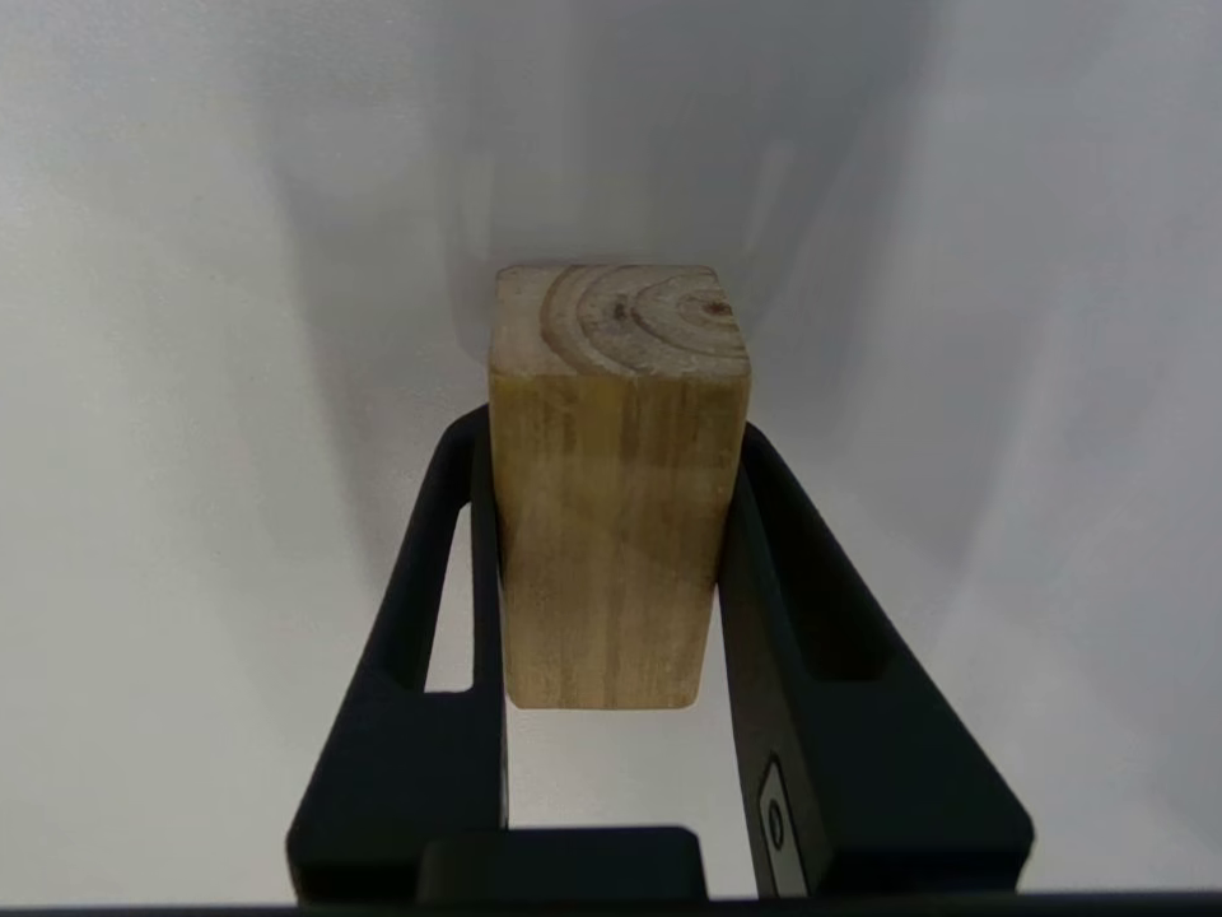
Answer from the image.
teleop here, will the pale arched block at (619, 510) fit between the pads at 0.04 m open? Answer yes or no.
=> Yes
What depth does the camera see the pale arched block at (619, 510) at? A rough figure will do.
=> 10 cm
